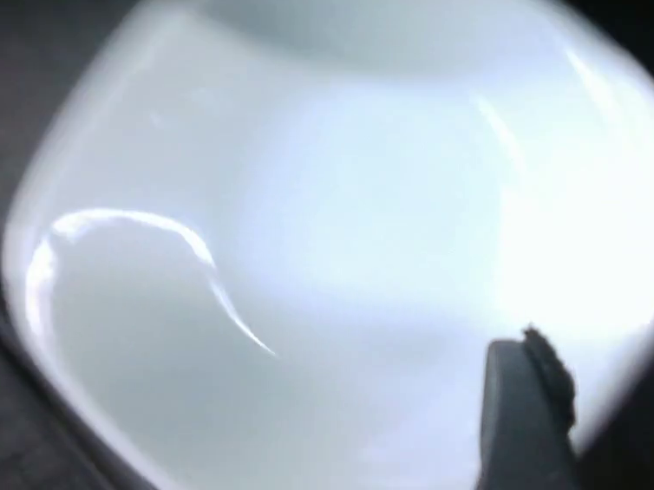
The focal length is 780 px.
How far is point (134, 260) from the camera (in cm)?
19.0
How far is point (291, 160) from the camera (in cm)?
18.7
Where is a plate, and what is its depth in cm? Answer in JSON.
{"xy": [326, 194], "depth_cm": 18.6}
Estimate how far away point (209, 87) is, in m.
0.19
